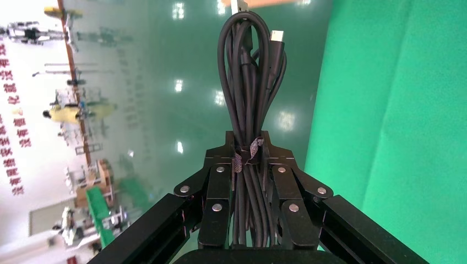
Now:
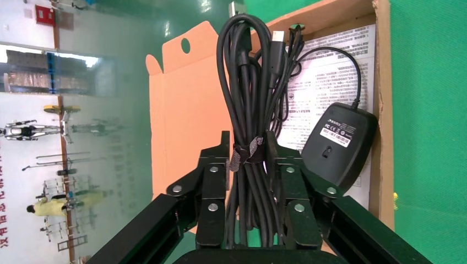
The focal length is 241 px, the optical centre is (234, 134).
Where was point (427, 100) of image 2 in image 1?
out of view
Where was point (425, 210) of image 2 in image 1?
out of view
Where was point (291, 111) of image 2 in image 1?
out of view
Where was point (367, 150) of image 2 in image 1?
out of view
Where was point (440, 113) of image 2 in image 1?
out of view
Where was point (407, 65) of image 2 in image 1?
out of view
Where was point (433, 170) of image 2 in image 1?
out of view
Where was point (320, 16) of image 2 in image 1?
out of view
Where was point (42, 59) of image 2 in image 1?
out of view
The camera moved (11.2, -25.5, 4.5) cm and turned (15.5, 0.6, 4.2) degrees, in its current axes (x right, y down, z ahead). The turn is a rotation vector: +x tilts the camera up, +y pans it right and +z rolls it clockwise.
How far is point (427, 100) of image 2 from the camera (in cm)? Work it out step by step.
Same point in image 1: out of view, so can't triangulate
Estimated depth ~ 19.7 cm
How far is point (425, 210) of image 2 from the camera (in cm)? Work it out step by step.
Same point in image 1: out of view, so can't triangulate
Estimated depth ~ 20.6 cm
